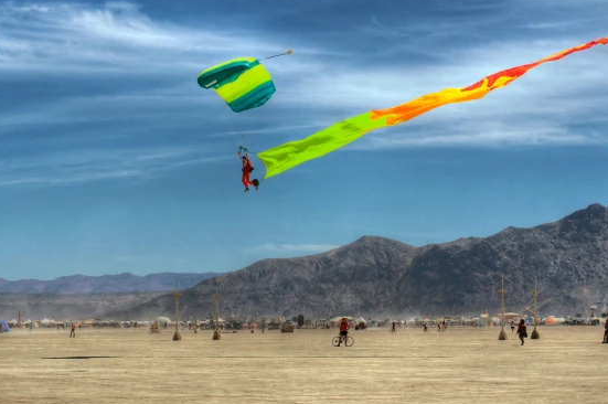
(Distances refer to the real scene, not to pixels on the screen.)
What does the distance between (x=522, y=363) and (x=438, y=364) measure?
2.72m

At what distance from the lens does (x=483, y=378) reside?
2676cm

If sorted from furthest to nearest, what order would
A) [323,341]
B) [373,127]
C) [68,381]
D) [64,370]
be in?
1. [323,341]
2. [64,370]
3. [68,381]
4. [373,127]

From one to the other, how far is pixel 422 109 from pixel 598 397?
6773mm

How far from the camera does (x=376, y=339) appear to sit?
78.6 meters

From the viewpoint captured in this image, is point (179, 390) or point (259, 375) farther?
point (259, 375)

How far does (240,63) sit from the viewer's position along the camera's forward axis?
27739mm

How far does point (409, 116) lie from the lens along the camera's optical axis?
2236 centimetres

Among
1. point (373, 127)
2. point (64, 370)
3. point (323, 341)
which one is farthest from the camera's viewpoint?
point (323, 341)

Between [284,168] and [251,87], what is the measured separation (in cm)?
492

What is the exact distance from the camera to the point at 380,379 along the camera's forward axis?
2650cm

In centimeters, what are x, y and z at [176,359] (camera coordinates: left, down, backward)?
(495, 608, -4148)

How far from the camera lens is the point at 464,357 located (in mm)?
41137

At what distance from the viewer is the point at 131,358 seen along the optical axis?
143ft

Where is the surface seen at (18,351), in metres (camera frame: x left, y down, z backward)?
(14.25, 7.45, -53.63)

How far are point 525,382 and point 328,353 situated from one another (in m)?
22.1

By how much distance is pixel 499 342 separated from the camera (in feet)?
210

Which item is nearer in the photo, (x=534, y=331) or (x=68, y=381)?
(x=68, y=381)

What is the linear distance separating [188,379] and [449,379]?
6.64m

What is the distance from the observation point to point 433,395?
68.5 ft

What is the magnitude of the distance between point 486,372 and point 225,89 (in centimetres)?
1049

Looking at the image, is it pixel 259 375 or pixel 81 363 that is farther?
pixel 81 363

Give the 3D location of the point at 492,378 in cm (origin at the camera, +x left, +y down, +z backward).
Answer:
(-472, 440, -2672)
